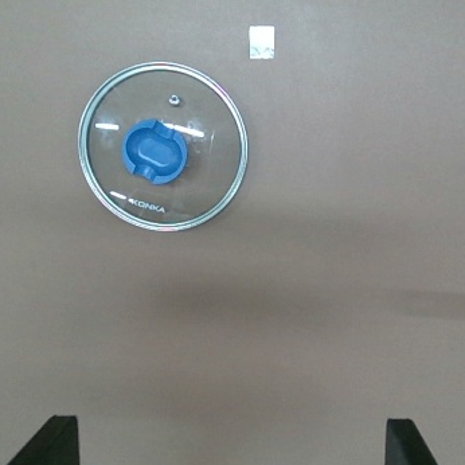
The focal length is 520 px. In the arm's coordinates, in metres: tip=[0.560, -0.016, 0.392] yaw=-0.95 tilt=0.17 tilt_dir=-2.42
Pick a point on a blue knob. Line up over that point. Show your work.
Blue knob: pixel (153, 148)
Going straight down, the gripper lands at: (250, 193)
Gap right in the image ≈ -0.092 m
Gap up in the image ≈ 0.054 m
Image right, in the arm's axes = (cos(yaw), sin(yaw)) = (cos(-0.95), sin(-0.95)) = (0.582, -0.813)
Image up, in the arm's axes = (-sin(yaw), cos(yaw)) = (0.813, 0.582)
Move = gap right * image right + gap up * image up = -0.092 * (0.582, -0.813) + 0.054 * (0.813, 0.582) = (-0.010, 0.106) m
New position = tip + move = (0.560, -0.016) + (-0.010, 0.106) = (0.550, 0.090) m
Distance to move = sqrt((-0.010)^2 + 0.106^2) = 0.106 m
Already lined up (within 0.02 m)? 0.106 >= 0.02, so no
